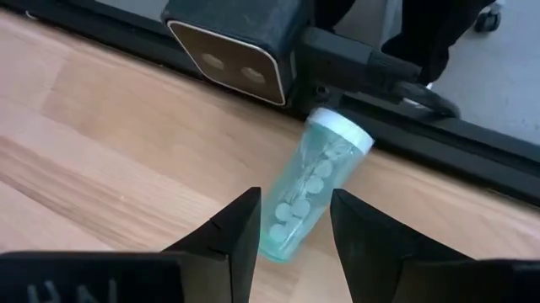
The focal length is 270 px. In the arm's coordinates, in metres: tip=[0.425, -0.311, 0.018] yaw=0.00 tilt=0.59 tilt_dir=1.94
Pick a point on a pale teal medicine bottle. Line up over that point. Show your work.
Pale teal medicine bottle: at (312, 185)
Where the gripper would land: (297, 201)
Offset right in the image ≈ 0.006 m
Offset up in the image ≈ 0.006 m
Image right, in the arm's axes = (cos(yaw), sin(yaw)) = (cos(0.00), sin(0.00)) = (1.000, 0.000)
Image up, in the arm's axes = (-sin(yaw), cos(yaw)) = (0.000, 1.000)
Move = offset right × image right + offset up × image up = 0.006 × (1.000, 0.000) + 0.006 × (0.000, 1.000) = (0.006, 0.006) m
Goal = tip + move = (0.425, -0.311) + (0.006, 0.006) = (0.431, -0.305) m
Length of the move = √(0.006² + 0.006²) = 0.008 m
Lined up before the move (within 0.02 m)? 0.008 < 0.02, so yes
